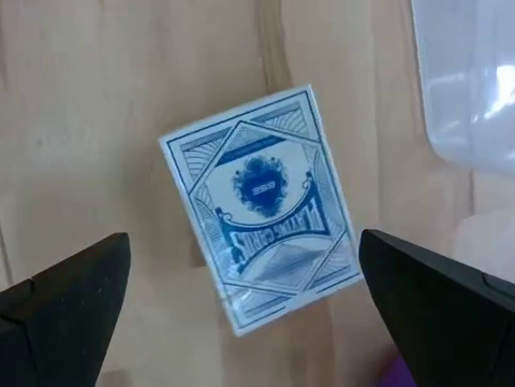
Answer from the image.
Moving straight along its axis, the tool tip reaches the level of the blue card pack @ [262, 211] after 4 cm.
